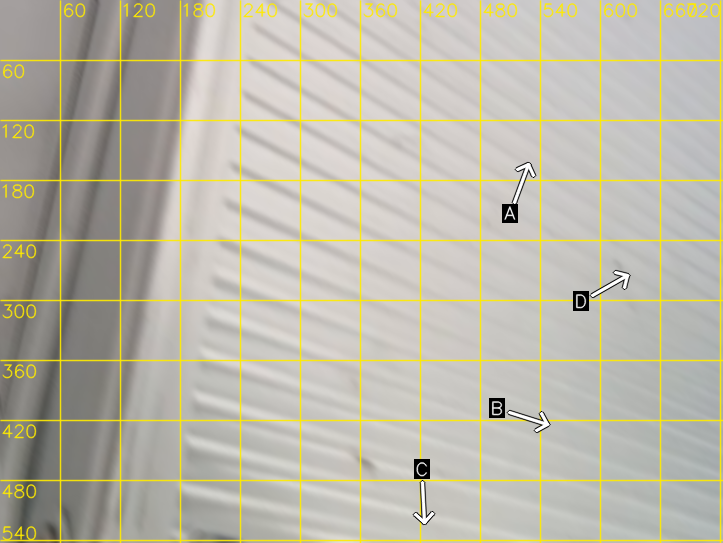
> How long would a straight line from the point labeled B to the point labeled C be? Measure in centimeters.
The distance from the point labeled B to the point labeled C is 3.1 cm.
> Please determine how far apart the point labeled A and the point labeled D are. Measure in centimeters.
Going straight from the point labeled A to the point labeled D covers 3.1 cm.
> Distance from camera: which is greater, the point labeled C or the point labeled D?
Of the two, the point labeled C and the point labeled D, the farther is the point labeled D.
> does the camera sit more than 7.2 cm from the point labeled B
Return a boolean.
True
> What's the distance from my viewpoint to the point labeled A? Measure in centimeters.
The estimated depth of the point labeled A from the camera is 13.4 cm.
